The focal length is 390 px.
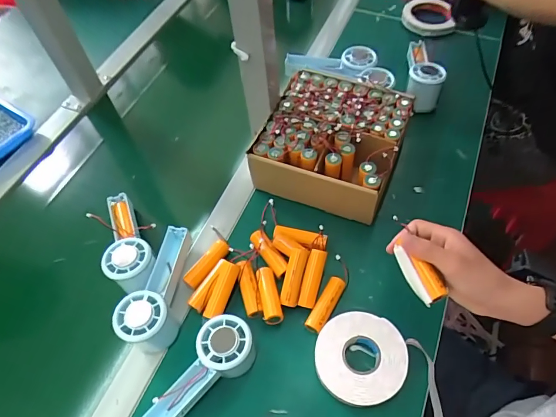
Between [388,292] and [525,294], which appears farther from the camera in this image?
[388,292]

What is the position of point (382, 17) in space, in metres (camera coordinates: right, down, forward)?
(0.222, -0.396, 0.848)

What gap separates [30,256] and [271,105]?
83.3 cm

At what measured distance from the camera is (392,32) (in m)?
0.89

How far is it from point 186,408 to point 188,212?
124.6 cm

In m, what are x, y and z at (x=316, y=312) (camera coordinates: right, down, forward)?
(0.046, 0.125, 0.450)

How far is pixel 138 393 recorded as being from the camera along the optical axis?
437 mm

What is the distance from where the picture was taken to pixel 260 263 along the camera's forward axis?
491 mm

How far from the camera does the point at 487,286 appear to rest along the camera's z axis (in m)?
0.36

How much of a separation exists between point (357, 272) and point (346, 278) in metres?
0.03

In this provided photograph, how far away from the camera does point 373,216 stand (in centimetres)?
51.7

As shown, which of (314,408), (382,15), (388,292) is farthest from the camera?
(382,15)

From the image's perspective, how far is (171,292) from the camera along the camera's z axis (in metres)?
0.49

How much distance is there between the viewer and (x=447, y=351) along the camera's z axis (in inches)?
20.62

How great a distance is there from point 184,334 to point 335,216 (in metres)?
0.25

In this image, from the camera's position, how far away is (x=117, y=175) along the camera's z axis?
43.94 inches

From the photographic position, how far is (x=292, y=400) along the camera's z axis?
0.41 metres

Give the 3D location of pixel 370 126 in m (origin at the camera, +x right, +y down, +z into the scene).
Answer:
(0.130, -0.112, 0.546)

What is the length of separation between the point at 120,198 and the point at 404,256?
0.39 metres

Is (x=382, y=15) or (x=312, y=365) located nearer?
(x=312, y=365)

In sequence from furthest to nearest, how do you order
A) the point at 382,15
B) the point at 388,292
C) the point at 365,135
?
1. the point at 382,15
2. the point at 365,135
3. the point at 388,292

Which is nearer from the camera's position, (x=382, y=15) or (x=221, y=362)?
(x=221, y=362)
